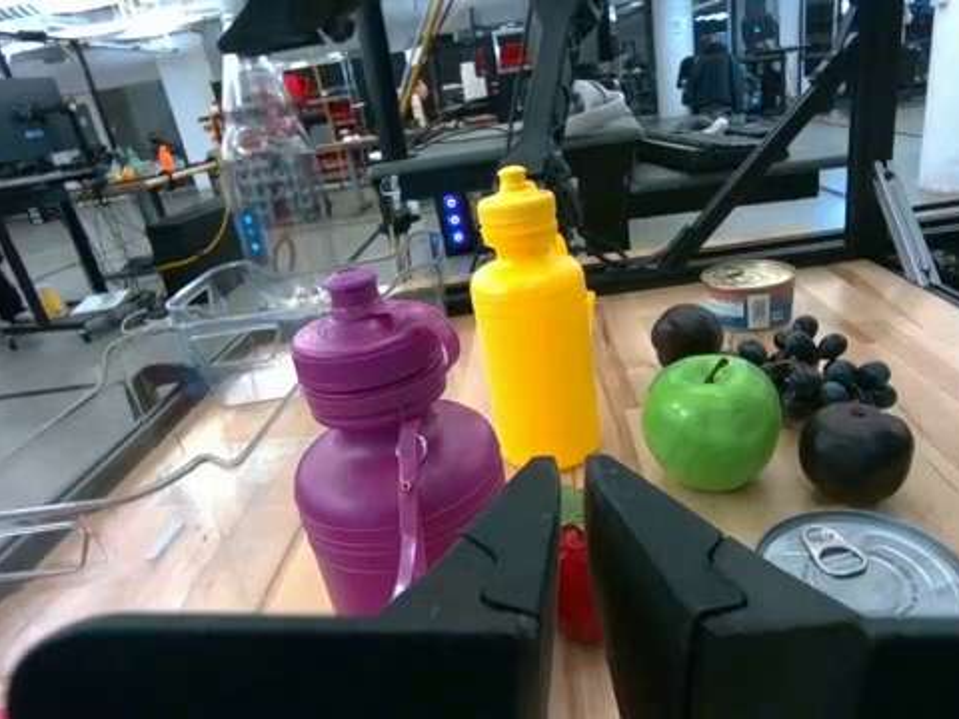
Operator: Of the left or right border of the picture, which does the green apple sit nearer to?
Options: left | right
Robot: right
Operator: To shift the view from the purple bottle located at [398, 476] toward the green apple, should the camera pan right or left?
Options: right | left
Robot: right
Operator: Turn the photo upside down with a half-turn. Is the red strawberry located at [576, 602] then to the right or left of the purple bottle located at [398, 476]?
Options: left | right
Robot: left
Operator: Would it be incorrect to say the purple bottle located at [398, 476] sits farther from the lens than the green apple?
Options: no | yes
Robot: yes
